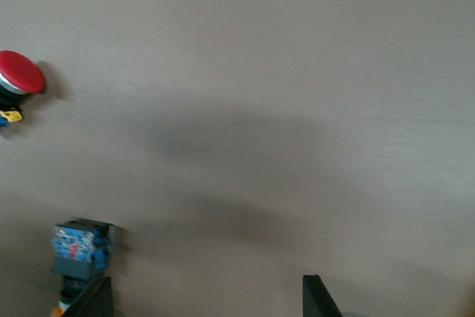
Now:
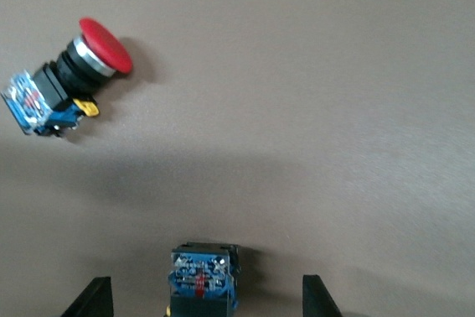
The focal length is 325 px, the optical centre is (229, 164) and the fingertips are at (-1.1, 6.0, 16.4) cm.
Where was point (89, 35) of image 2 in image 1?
[1, 66]
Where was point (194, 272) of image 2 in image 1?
[69, 241]
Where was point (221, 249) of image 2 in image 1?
[93, 227]
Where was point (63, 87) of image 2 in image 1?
out of view
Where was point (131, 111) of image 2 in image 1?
[46, 118]
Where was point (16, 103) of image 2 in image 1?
out of view
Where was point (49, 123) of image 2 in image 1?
out of view
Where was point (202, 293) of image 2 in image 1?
[72, 256]
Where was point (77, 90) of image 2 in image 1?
[0, 103]
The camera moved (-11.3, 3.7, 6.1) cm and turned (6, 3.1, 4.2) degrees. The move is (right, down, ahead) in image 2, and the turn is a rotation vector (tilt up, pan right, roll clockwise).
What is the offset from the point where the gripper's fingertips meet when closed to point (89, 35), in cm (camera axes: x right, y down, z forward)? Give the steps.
Same point in image 1: (1, 66)
Lens distortion: small
Without the rotation = (1, 66) rotated by (-6, -3.1, -4.2) degrees = (-26, 117)
Parallax in x = -26 − 89 = -115 px
Pixels from centre = -26 − 229 = -255 px
Depth = (focal length × move right − pixels from centre × move ahead) ÷ parallax = (325 × (-11.3) − (-255) × 6.1) ÷ (-115) = (-3672.5 − (-1555.5)) ÷ (-115) = -2117 ÷ (-115) = 18.4 cm
Right of the camera = (x − centre x) × depth ÷ focal length = (89 − 229) × 18.4 ÷ 325 = -7.9 cm
Down from the camera = (y − centre y) × depth ÷ focal length = (35 − 164) × 18.4 ÷ 325 = -7.3 cm
From the fingertips = (right, down, depth) − fingertips = (-7.9, -7.3, 18.4) − (-1.1, 6.0, 16.4) = (-6.8, -13.3, 2.0) cm
Between the fingers? no
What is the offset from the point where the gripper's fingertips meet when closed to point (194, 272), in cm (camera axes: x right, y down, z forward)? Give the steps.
Same point in image 1: (69, 241)
Lens distortion: small
Without the rotation = (69, 241) rotated by (-6, -3.1, -4.2) degrees = (48, 294)
Parallax in x = 48 − 194 = -146 px
Pixels from centre = 48 − 229 = -181 px
Depth = (focal length × move right − pixels from centre × move ahead) ÷ parallax = (325 × (-11.3) − (-181) × 6.1) ÷ (-146) = (-3672.5 − (-1104.1)) ÷ (-146) = -2568.4 ÷ (-146) = 17.6 cm
Right of the camera = (x − centre x) × depth ÷ focal length = (194 − 229) × 17.6 ÷ 325 = -1.9 cm
Down from the camera = (y − centre y) × depth ÷ focal length = (272 − 164) × 17.6 ÷ 325 = 5.8 cm
From the fingertips = (right, down, depth) − fingertips = (-1.9, 5.8, 17.6) − (-1.1, 6.0, 16.4) = (-0.8, -0.2, 1.2) cm
Between the fingers? maybe
